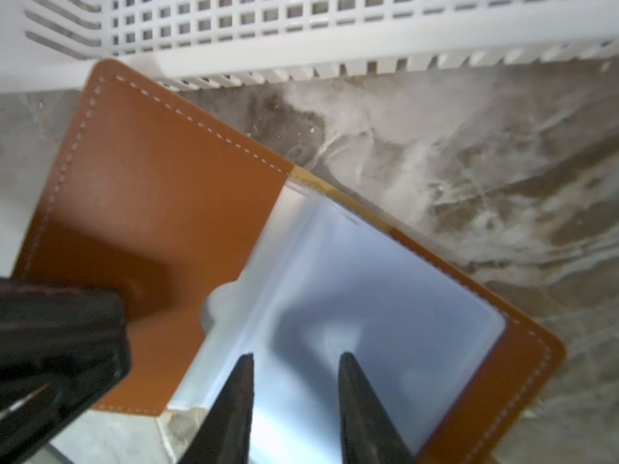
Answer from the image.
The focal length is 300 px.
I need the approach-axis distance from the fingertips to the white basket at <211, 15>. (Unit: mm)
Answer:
Estimated 77 millimetres.
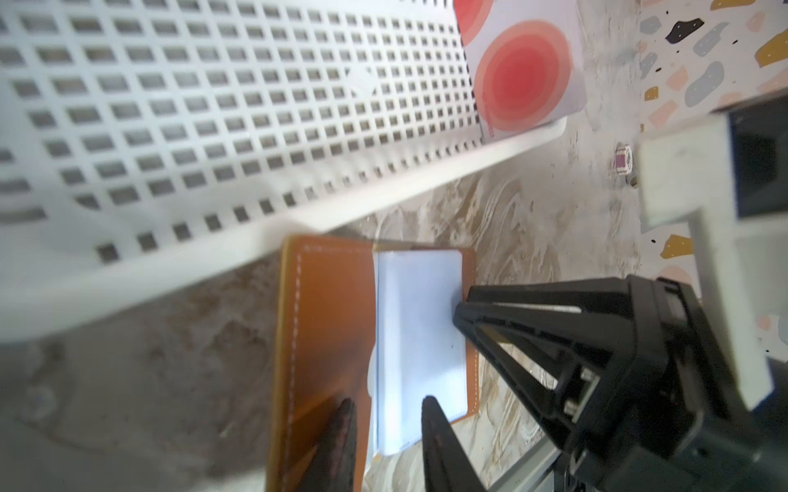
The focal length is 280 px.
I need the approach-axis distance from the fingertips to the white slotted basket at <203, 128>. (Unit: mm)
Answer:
Estimated 45 millimetres.
